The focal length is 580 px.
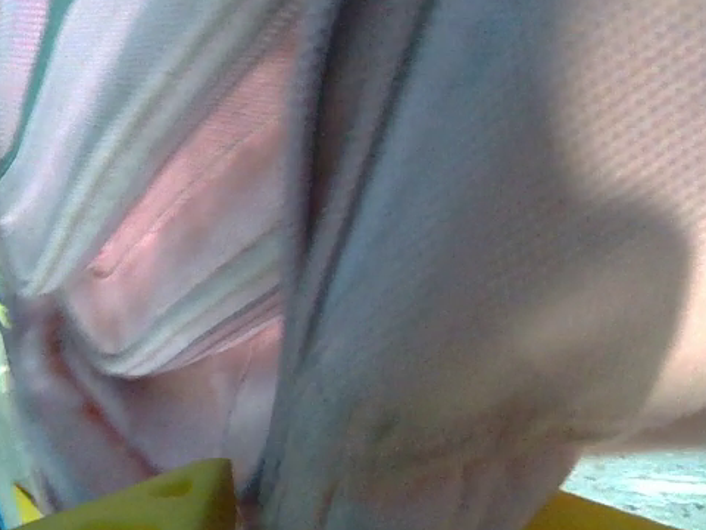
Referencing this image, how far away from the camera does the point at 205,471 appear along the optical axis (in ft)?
0.273

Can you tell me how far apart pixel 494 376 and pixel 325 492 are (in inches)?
1.00

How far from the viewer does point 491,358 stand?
67mm

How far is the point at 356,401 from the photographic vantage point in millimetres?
70

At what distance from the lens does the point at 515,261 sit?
6.4 cm

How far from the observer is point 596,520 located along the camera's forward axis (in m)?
0.071

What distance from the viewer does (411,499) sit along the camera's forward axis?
0.216 feet

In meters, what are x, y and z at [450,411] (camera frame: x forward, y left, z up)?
(0.068, -0.011, -0.017)

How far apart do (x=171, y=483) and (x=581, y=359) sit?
57 millimetres

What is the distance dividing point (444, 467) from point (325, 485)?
0.015 m

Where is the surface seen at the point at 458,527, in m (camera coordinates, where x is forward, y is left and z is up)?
(0.065, -0.012, -0.030)

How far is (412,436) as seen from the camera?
0.225 feet

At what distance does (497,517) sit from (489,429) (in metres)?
0.011

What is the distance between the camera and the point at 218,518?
0.255 ft

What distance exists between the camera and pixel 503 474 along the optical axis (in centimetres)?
6.9

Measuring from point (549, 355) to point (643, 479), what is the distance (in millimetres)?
123

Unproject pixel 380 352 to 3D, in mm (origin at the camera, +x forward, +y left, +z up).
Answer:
(69, -3, -11)
